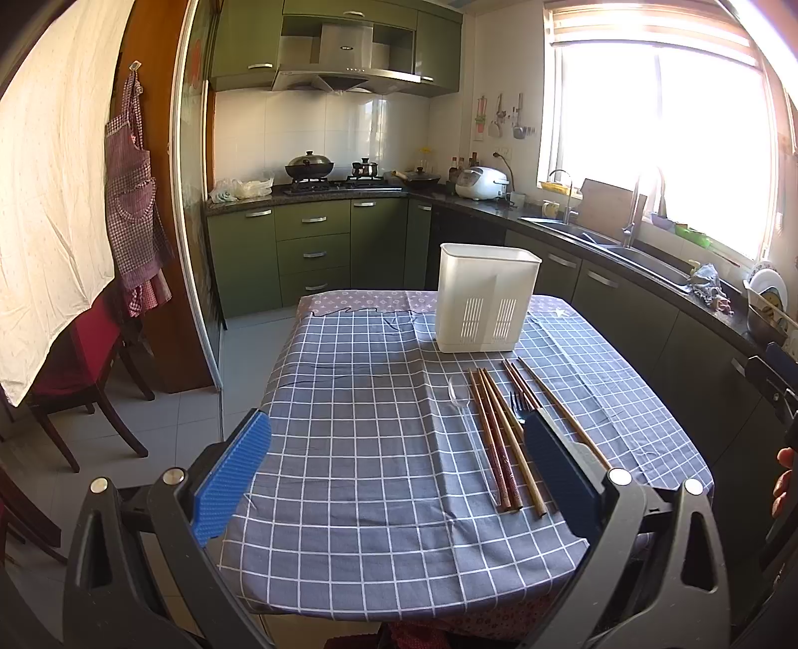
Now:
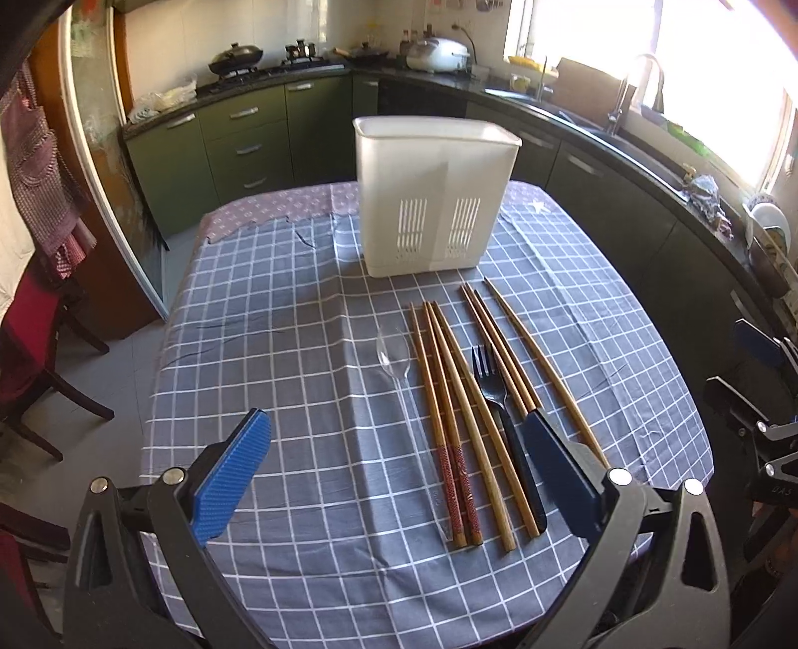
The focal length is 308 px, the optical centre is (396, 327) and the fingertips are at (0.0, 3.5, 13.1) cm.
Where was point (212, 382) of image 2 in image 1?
[325, 400]
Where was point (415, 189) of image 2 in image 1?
[476, 291]
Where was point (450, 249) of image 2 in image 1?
[495, 336]
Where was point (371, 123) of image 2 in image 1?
[452, 246]
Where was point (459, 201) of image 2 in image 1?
[502, 302]
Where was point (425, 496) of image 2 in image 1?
[481, 476]
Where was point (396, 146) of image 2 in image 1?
[467, 262]
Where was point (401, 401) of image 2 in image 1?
[464, 421]
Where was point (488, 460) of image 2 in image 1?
[523, 458]
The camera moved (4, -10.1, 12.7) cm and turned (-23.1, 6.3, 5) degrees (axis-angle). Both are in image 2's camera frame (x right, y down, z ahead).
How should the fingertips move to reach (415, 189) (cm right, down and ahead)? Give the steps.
In image 1: (476, 291)
Lens distortion: too large to triangulate
Depth ≈ 24.4 cm
Right of the camera ≈ 1.7 cm
Down from the camera ≈ -11.8 cm
Offset = (right, down, depth) - fingertips = (1.7, -11.8, 24.4) - (0.0, 3.5, 13.1) = (1.7, -15.3, 11.3) cm
Between the fingers? no
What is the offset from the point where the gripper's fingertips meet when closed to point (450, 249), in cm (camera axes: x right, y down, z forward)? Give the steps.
In image 1: (495, 336)
Lens distortion: small
Corrected for the turn = (495, 336) rotated by (23.1, -6.3, -5) degrees = (459, 200)
Parallax in y = 200 - 249 = -49 px
Pixels from centre = 200 - 327 = -127 px
Depth = (focal length · move down - pixels from centre · move ahead) / parallax = (308 · (-10.1) - (-127) · 12.7) / (-49) = (-3110.8 - (-1612.9)) / (-49) = -1497.9 / (-49) = 30.6 cm
Right of the camera ≈ 5.5 cm
Down from the camera ≈ -7.9 cm
Offset = (right, down, depth) - fingertips = (5.5, -7.9, 30.6) - (0.0, 3.5, 13.1) = (5.5, -11.4, 17.5) cm
Between the fingers? no
